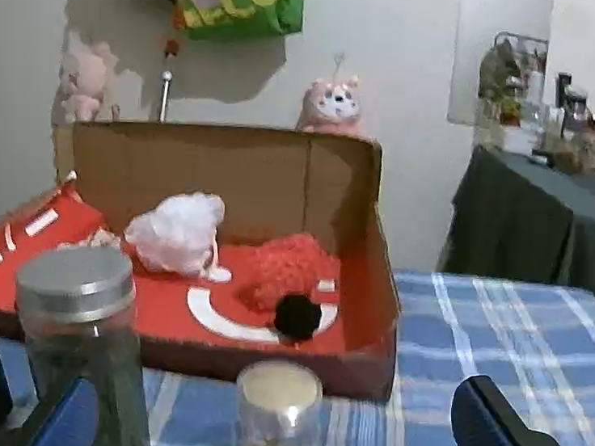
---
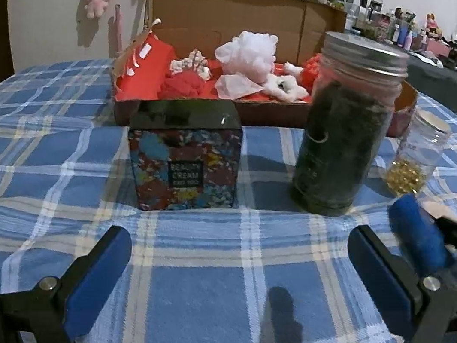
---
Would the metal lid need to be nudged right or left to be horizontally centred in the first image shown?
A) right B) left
A) right
